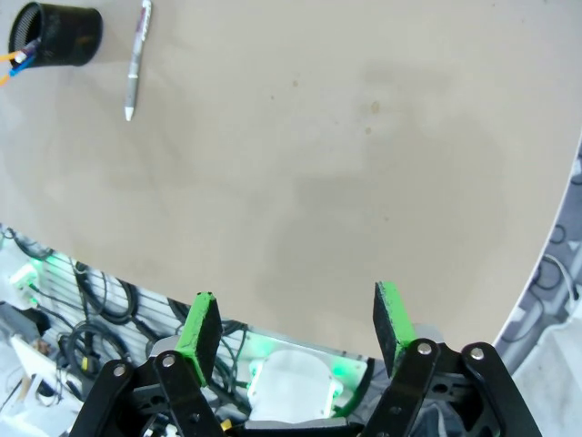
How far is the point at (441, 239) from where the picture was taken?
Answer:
31.9 cm
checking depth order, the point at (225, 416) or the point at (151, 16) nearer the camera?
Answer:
The point at (151, 16)
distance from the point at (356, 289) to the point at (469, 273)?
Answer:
13.1 cm
